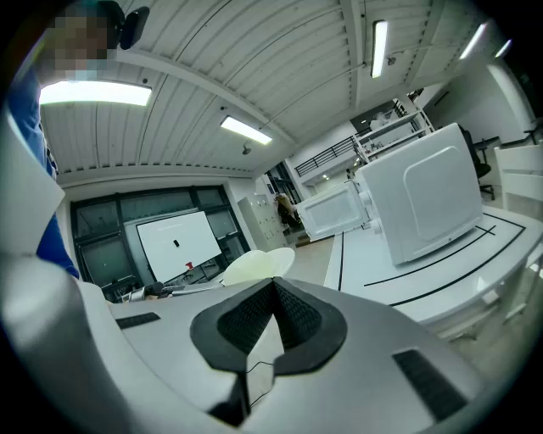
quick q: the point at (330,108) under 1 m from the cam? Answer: Nope
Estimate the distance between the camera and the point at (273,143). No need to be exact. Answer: About 3.1 m
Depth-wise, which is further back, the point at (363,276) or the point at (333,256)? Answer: The point at (333,256)
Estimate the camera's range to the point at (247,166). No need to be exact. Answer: About 3.8 m
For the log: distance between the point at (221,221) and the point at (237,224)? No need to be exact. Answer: About 0.5 m
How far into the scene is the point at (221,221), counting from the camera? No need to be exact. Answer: About 3.2 m
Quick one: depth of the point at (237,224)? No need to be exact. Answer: About 3.5 m
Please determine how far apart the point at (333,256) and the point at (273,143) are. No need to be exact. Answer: About 3.4 m
